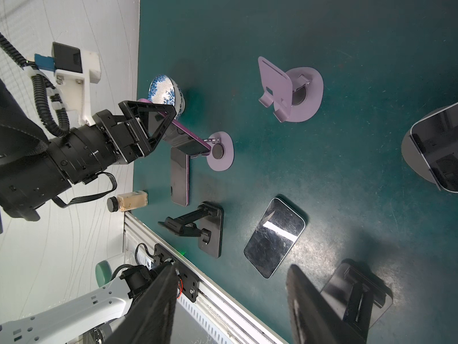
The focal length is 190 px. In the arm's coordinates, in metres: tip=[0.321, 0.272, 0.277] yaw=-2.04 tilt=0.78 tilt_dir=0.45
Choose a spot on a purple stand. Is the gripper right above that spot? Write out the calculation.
Purple stand: at (302, 99)
Going straight down, the gripper lands at: (335, 199)
Gap right in the image ≈ -0.049 m
Gap up in the image ≈ 0.152 m
Image right, in the arm's axes = (cos(yaw), sin(yaw)) = (cos(-2.04), sin(-2.04)) = (-0.452, -0.892)
Image up, in the arm's axes = (-sin(yaw), cos(yaw)) = (0.892, -0.452)
Move = gap right × image right + gap up × image up = -0.049 × (-0.452, -0.892) + 0.152 × (0.892, -0.452) = (0.158, -0.025) m
Target = tip + move = (0.321, 0.272) + (0.158, -0.025) = (0.479, 0.247) m
Distance to move = √(0.158² + (-0.025)²) = 0.160 m
Lined up (within 0.02 m)? 0.160 ≥ 0.02, so no
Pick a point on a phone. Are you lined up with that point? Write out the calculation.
Phone: at (280, 227)
Going straight down, the gripper lands at: (335, 199)
Gap right in the image ≈ -0.087 m
Gap up in the image ≈ -0.056 m
Image right, in the arm's axes = (cos(yaw), sin(yaw)) = (cos(-2.04), sin(-2.04)) = (-0.452, -0.892)
Image up, in the arm's axes = (-sin(yaw), cos(yaw)) = (0.892, -0.452)
Move = gap right × image right + gap up × image up = -0.087 × (-0.452, -0.892) + (-0.056) × (0.892, -0.452) = (-0.011, 0.103) m
Target = tip + move = (0.321, 0.272) + (-0.011, 0.103) = (0.310, 0.375) m
Distance to move = √((-0.011)² + 0.103²) = 0.104 m
Lined up (within 0.02 m)? 0.104 ≥ 0.02, so no
